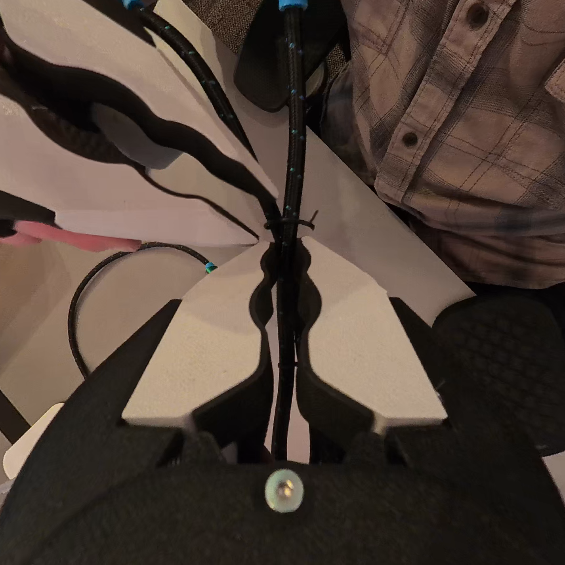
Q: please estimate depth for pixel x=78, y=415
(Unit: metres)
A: 0.065 m
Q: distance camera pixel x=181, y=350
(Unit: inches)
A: 3.1 in
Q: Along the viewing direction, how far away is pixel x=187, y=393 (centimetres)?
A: 6.9 cm
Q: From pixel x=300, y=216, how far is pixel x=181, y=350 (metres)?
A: 0.320 m
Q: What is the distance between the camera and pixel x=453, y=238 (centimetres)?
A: 38.3 cm
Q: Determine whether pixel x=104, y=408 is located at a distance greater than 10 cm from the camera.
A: nope
